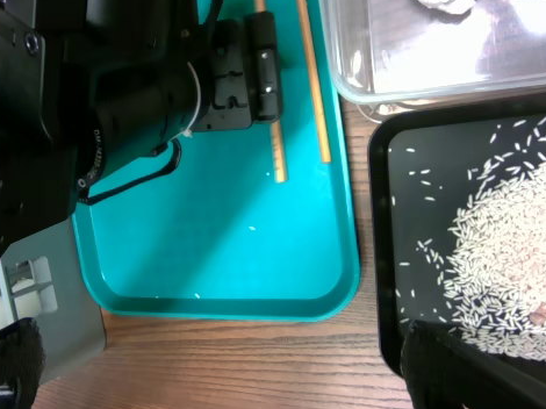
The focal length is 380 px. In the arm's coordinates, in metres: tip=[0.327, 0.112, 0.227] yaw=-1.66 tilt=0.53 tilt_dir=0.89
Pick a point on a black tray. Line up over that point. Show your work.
Black tray: at (452, 149)
Where the gripper would land: (345, 211)
Offset right in the picture ≈ 0.069 m
Offset up in the picture ≈ 0.048 m
Picture right, in the arm's axes = (cos(yaw), sin(yaw)) = (cos(-1.66), sin(-1.66)) = (-0.089, -0.996)
Picture up, in the arm's axes = (-sin(yaw), cos(yaw)) = (0.996, -0.089)
Move = offset right * picture right + offset up * picture up = 0.069 * (-0.089, -0.996) + 0.048 * (0.996, -0.089) = (0.042, -0.073) m
Target = tip + move = (0.327, 0.112) + (0.042, -0.073) = (0.369, 0.039) m
Length of the move = sqrt(0.042^2 + (-0.073)^2) = 0.084 m
Lined up before the move (within 0.02 m)? 0.084 >= 0.02, so no
